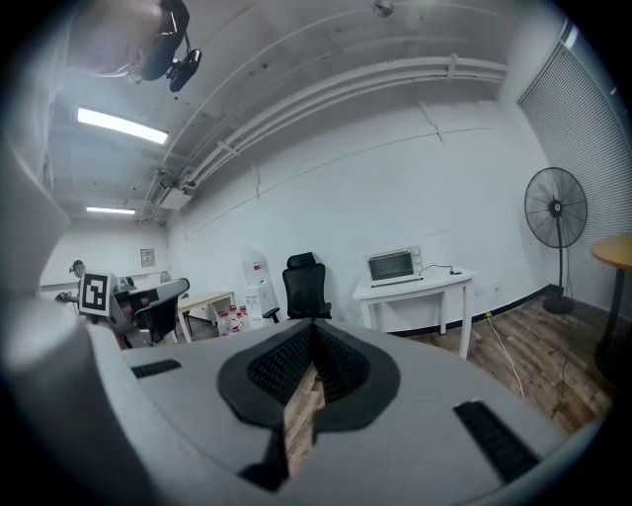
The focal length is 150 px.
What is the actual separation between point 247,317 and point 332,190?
2005 mm

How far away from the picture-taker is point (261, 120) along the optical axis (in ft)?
4.43

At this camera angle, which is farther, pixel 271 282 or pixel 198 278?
pixel 198 278

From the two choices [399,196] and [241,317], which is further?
[241,317]

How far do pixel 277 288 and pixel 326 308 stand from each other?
3.160 feet

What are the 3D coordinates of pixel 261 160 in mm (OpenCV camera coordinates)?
(-846, -1392, 2069)

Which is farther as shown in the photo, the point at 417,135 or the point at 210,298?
the point at 210,298

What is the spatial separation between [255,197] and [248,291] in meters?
1.37

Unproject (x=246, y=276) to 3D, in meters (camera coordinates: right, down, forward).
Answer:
(-0.927, 0.364, 1.892)

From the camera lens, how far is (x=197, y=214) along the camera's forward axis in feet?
9.29

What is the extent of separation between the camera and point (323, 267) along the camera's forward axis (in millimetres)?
1647

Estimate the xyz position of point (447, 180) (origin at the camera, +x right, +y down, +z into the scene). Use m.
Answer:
(1.374, -0.714, 1.161)

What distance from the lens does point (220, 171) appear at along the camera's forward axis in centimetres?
248.1

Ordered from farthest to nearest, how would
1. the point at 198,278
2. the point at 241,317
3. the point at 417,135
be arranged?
the point at 198,278
the point at 241,317
the point at 417,135

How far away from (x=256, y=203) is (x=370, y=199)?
62.97 inches

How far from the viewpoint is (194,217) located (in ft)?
9.48

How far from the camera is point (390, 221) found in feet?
4.68

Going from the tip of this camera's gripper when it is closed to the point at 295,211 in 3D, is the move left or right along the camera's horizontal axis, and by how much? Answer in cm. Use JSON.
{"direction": "left", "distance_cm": 23.8}

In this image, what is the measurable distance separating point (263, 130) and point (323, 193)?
3.697ft

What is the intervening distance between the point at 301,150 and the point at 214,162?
1.38 metres

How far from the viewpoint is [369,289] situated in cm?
110.4

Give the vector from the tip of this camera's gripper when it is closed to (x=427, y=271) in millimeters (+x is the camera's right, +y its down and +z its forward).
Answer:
(996, 142, 1026)

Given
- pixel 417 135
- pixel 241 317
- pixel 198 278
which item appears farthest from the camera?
pixel 198 278

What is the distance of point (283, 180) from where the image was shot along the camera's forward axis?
1.90 meters

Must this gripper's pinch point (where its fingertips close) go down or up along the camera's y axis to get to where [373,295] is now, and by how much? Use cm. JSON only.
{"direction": "down", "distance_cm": 26.3}

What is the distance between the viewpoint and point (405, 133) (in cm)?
128.8

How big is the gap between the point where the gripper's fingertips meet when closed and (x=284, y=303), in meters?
2.02
